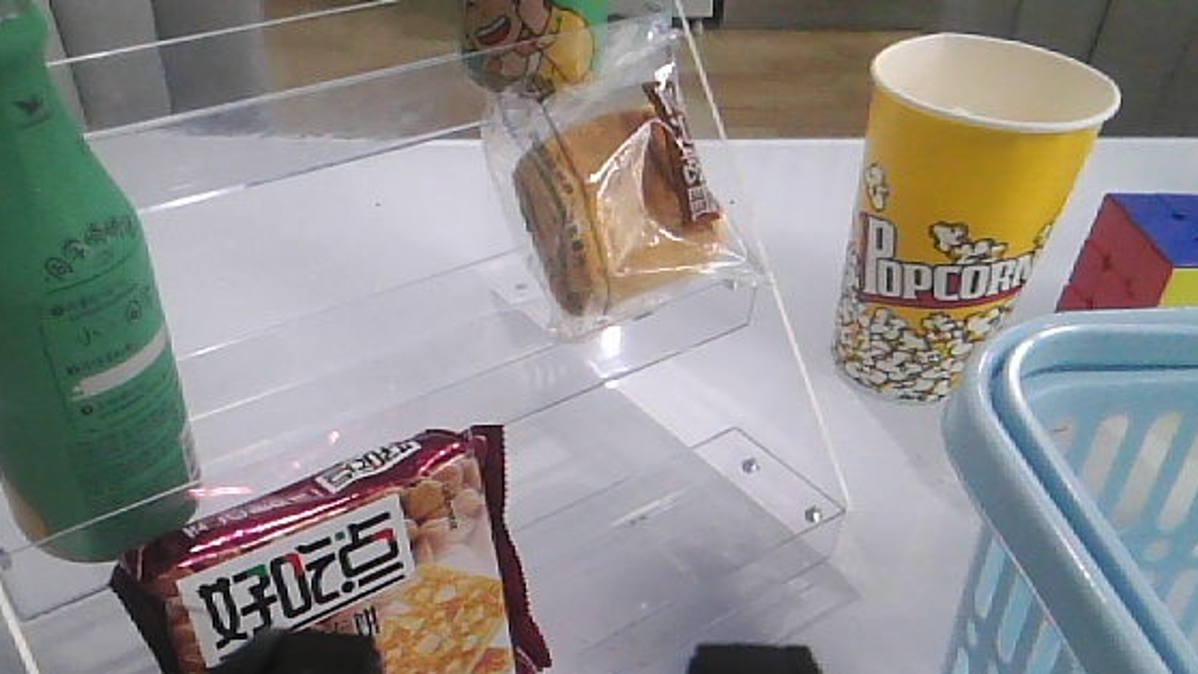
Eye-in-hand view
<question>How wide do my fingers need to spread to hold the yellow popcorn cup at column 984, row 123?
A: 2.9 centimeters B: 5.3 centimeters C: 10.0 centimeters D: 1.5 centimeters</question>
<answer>C</answer>
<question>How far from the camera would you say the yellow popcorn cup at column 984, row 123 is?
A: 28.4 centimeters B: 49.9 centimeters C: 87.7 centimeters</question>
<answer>B</answer>
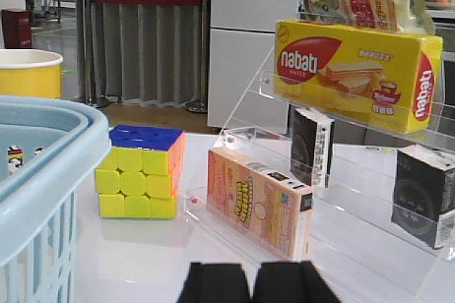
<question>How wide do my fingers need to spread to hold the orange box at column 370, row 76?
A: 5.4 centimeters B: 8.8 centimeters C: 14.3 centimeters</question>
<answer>B</answer>
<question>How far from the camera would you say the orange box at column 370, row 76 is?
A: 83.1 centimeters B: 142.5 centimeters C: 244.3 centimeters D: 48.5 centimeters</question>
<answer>D</answer>
